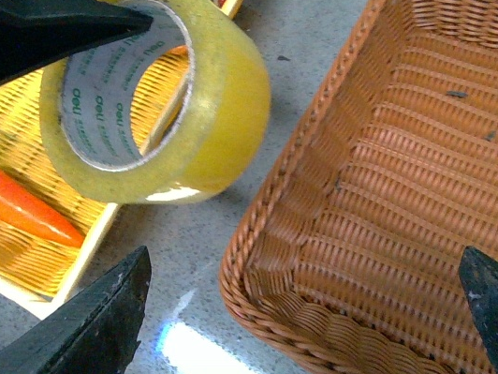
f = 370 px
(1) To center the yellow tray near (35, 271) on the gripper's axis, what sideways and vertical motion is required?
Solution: Left by 7.3in; down by 5.4in.
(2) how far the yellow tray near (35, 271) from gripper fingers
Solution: About 10.5in.
